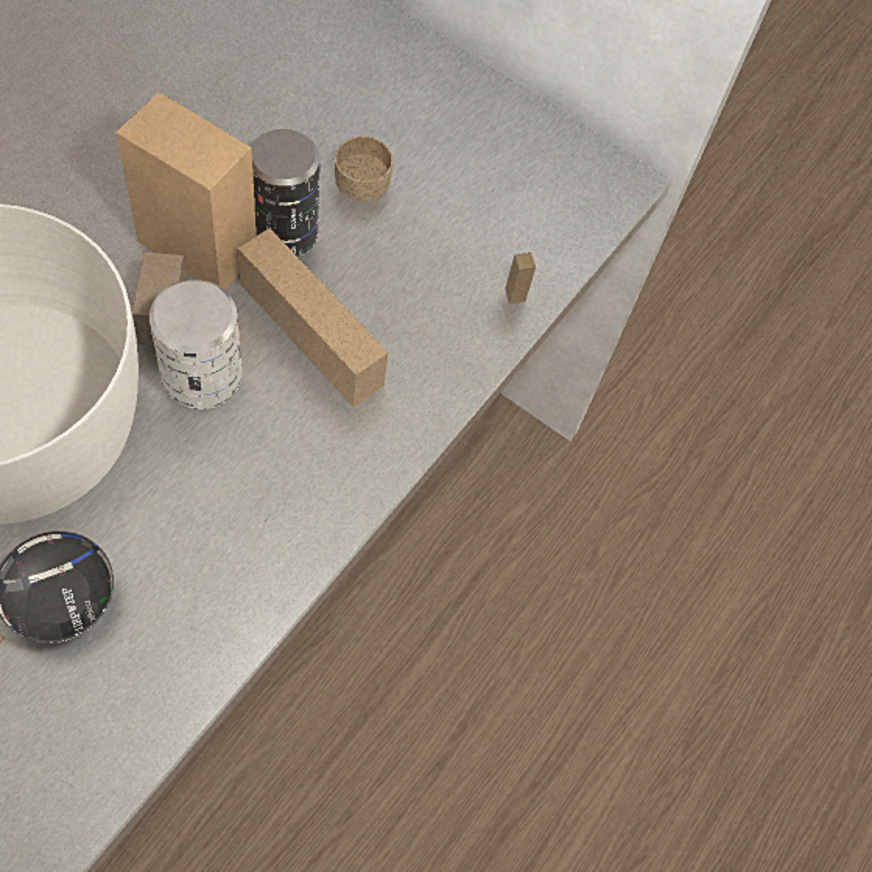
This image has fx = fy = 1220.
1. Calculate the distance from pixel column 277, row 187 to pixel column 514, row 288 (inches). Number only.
9.8
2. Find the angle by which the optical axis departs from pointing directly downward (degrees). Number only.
27
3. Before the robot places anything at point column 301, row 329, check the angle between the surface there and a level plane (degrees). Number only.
89
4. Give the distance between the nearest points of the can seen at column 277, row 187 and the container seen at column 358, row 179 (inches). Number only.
1.7
